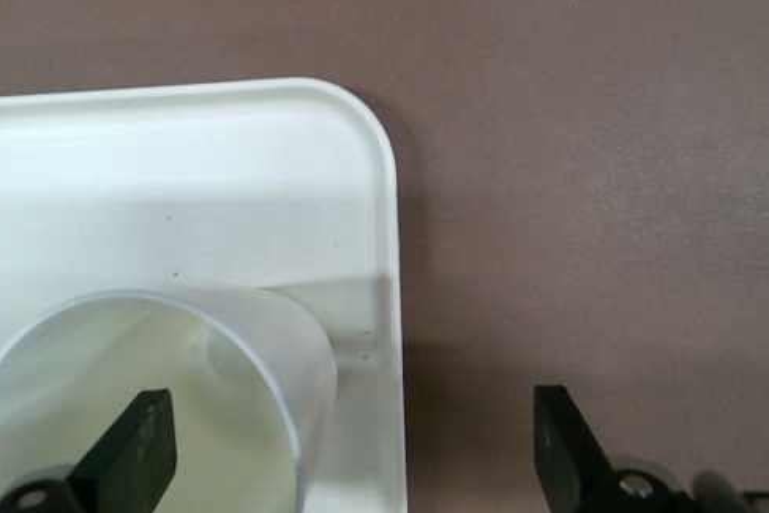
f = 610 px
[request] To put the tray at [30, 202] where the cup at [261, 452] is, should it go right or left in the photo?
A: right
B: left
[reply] A
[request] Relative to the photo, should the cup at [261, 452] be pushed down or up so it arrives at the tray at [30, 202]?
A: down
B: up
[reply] B
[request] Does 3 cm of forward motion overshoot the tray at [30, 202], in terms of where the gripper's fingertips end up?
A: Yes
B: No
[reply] B
